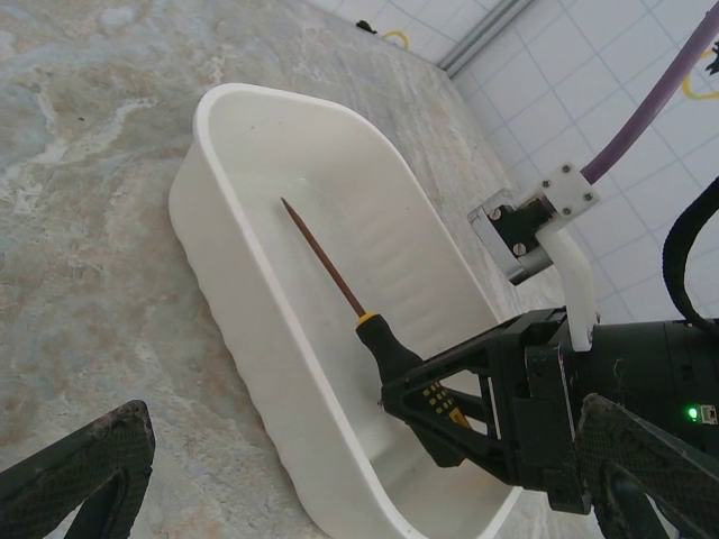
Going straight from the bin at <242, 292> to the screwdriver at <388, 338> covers 96 millimeters.
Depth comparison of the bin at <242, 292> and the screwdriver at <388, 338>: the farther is the screwdriver.
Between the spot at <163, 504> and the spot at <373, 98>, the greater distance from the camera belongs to the spot at <373, 98>.
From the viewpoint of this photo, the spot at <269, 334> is 181 millimeters away.
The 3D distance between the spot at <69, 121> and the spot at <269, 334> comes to 158 millimeters.
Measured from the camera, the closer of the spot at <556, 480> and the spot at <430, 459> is the spot at <556, 480>.
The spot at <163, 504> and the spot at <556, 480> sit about 152 millimeters from each other.
